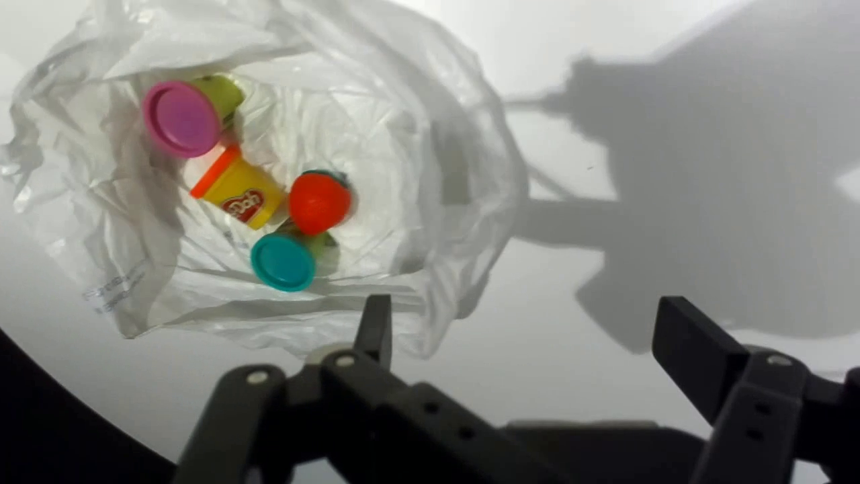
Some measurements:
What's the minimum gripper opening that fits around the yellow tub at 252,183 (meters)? about 0.057 meters
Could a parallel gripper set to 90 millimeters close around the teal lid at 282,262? yes
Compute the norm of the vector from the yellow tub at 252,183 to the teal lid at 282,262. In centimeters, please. about 6.4 centimeters
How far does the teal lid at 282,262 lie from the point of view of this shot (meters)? about 0.378 meters
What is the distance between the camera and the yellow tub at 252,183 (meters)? about 0.371 meters
